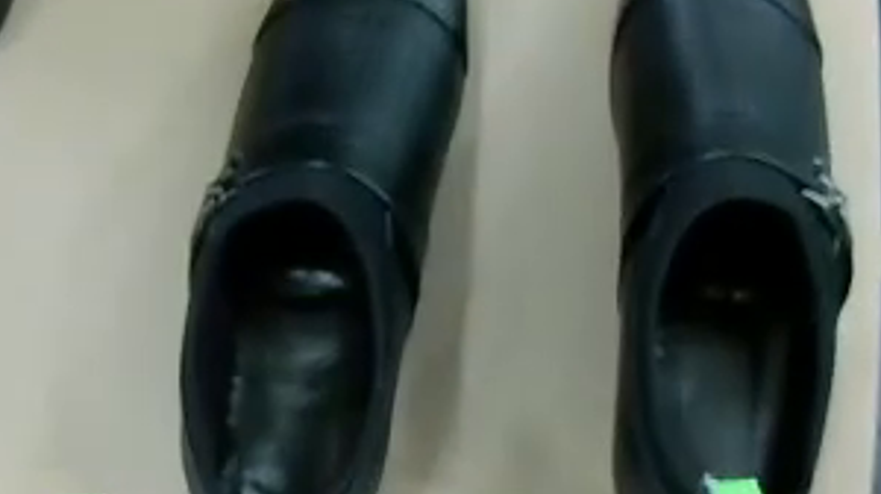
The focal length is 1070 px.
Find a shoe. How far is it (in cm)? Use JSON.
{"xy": [315, 216], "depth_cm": 35.2}
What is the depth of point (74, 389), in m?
0.42
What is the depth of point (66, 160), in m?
0.44
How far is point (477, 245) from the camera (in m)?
0.42
